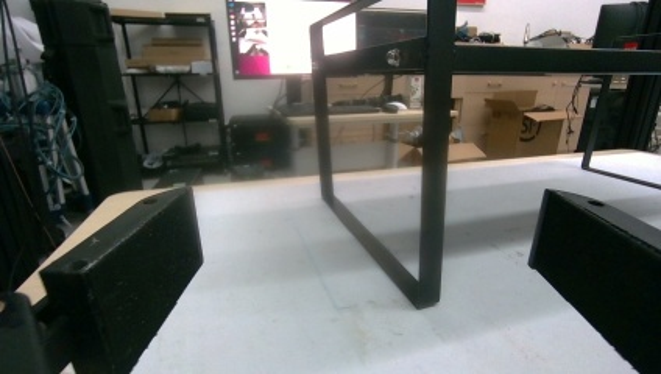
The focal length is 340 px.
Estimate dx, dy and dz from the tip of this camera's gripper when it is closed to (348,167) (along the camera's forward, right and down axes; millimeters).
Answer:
(365, 15, -36)

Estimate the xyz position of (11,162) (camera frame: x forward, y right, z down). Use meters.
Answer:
(1.325, -1.258, -0.098)

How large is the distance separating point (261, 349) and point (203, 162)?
9.034 feet

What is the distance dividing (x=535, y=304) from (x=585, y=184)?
31.1 centimetres

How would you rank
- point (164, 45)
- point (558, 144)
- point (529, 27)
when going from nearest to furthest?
1. point (558, 144)
2. point (529, 27)
3. point (164, 45)

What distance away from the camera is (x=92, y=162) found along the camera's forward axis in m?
1.902

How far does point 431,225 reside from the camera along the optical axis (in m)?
0.188

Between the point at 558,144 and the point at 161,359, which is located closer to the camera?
the point at 161,359

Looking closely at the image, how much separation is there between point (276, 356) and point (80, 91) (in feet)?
7.185

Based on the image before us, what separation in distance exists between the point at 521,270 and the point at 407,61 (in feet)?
0.573

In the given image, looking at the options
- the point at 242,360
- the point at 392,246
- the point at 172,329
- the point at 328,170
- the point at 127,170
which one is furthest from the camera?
the point at 127,170

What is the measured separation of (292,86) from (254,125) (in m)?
0.524

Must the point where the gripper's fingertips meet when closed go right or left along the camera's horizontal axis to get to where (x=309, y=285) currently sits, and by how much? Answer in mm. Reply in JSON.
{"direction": "left", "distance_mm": 24}

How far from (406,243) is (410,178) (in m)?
0.183

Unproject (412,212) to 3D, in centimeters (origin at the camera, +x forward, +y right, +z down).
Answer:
(34.9, 8.4, 2.6)

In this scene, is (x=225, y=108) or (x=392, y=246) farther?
(x=225, y=108)

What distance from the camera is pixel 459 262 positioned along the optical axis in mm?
259

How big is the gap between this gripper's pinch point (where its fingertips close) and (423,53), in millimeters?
99

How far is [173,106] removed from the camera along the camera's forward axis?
105.70 inches

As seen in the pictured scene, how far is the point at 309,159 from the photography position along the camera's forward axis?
179.1 cm

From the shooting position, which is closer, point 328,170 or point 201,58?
point 328,170

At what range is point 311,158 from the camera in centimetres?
178.9

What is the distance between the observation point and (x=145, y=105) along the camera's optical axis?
9.423ft

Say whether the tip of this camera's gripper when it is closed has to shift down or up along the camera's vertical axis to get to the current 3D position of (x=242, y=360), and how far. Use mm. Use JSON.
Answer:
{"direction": "down", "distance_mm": 81}

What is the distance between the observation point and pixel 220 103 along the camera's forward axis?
269.3 centimetres

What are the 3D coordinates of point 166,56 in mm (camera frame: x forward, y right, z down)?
(2611, -1279, -1015)

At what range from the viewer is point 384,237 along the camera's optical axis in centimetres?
29.9
